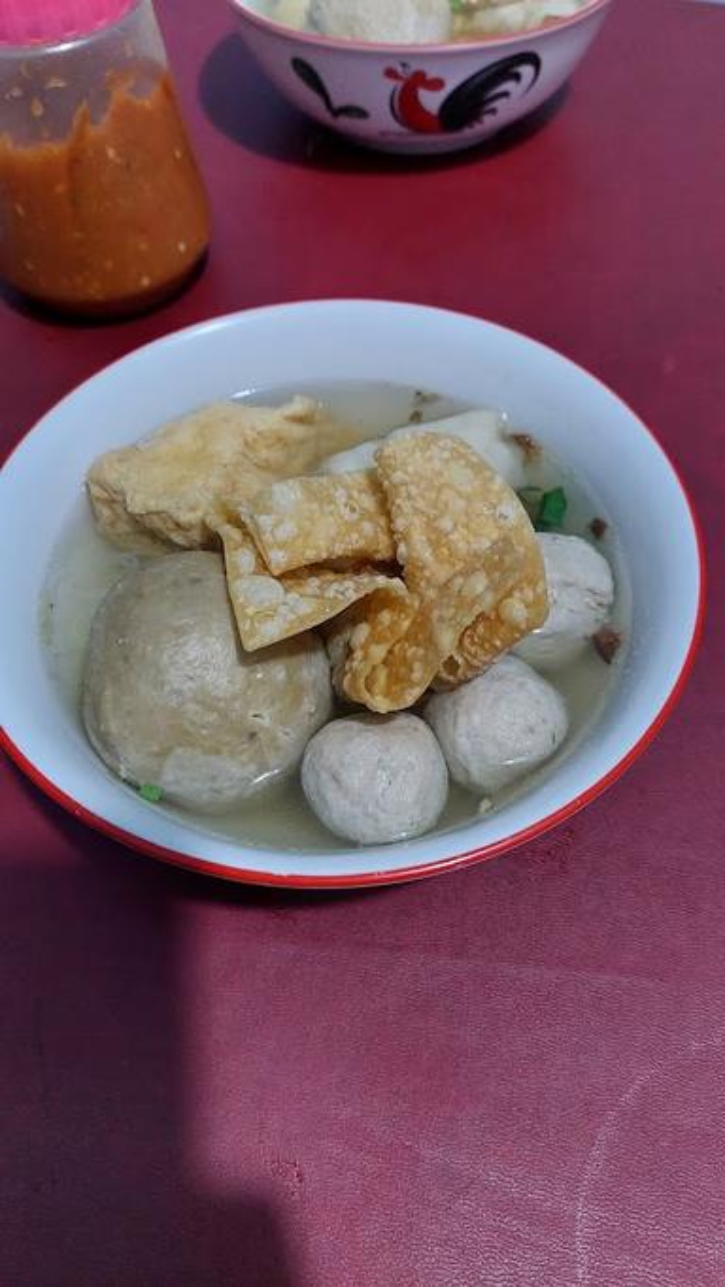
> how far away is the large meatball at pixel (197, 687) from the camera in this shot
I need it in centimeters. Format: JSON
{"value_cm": 32.6}
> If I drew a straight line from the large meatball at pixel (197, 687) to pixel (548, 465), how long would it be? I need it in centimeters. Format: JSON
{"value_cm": 13.0}
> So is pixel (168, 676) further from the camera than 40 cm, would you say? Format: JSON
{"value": false}
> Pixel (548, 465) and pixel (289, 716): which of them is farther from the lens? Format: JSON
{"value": "pixel (548, 465)"}
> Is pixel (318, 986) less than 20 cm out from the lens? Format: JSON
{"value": false}
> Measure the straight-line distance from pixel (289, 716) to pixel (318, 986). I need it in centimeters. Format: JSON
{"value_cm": 6.7}
